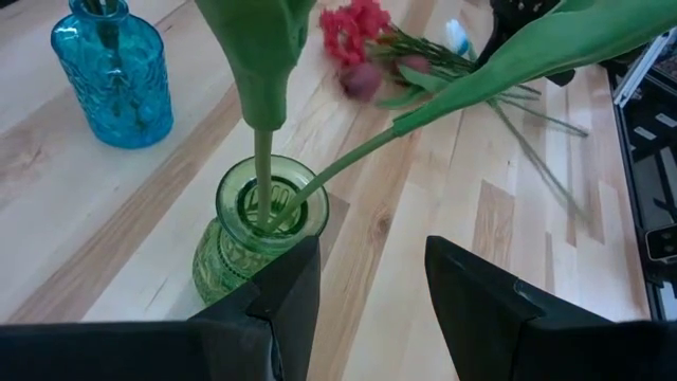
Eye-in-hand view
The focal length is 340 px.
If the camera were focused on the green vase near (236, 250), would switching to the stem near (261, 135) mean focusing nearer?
Yes.
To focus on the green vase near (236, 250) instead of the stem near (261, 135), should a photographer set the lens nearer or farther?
Farther.
